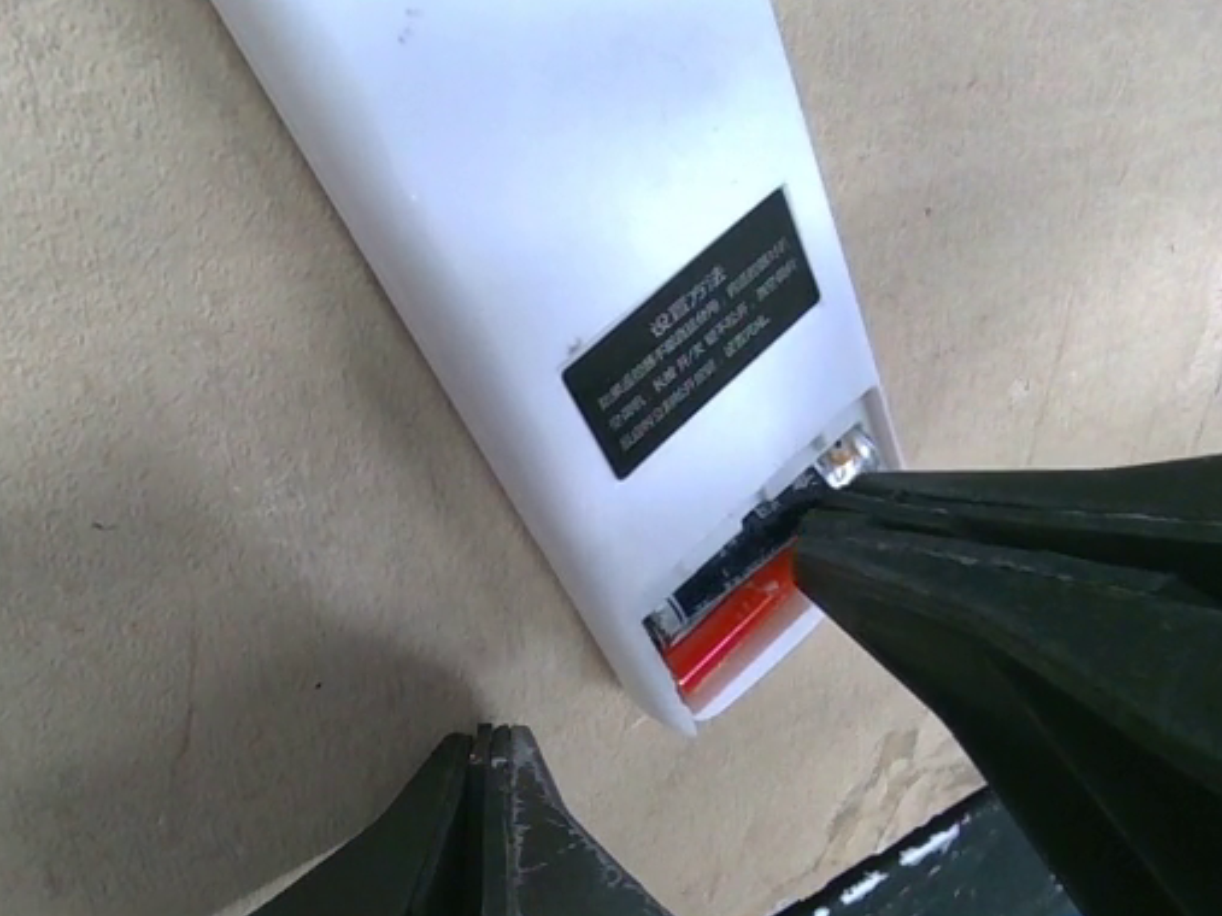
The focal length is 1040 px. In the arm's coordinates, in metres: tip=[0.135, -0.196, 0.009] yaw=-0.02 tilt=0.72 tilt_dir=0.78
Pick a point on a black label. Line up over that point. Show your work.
Black label: at (659, 367)
Where the gripper would land: (474, 728)
Offset right in the picture ≈ 0.014 m
Offset up in the picture ≈ 0.054 m
Picture right, in the arm's axes = (cos(yaw), sin(yaw)) = (cos(-0.02), sin(-0.02)) = (1.000, -0.020)
Picture up, in the arm's axes = (-sin(yaw), cos(yaw)) = (0.020, 1.000)
Move = offset right × picture right + offset up × picture up = 0.014 × (1.000, -0.020) + 0.054 × (0.020, 1.000) = (0.015, 0.054) m
Target = tip + move = (0.135, -0.196) + (0.015, 0.054) = (0.150, -0.142) m
Distance to move = √(0.015² + 0.054²) = 0.056 m
Lined up already (within 0.02 m)? 0.056 ≥ 0.02, so no
